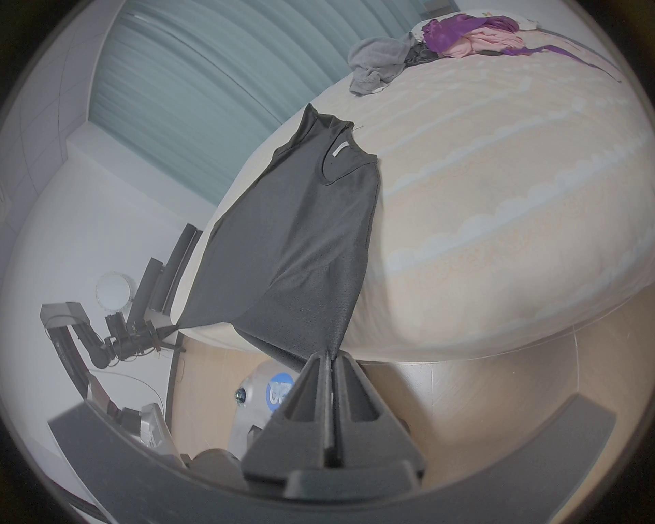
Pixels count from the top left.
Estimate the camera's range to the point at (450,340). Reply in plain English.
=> The point at (450,340) sits 10.1 cm from the camera.
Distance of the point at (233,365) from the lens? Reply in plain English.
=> Measured from the camera, the point at (233,365) is 92.6 cm away.
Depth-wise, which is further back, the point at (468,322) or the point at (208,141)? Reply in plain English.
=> Of the point at (468,322) and the point at (208,141), the more distant from the viewpoint is the point at (208,141).
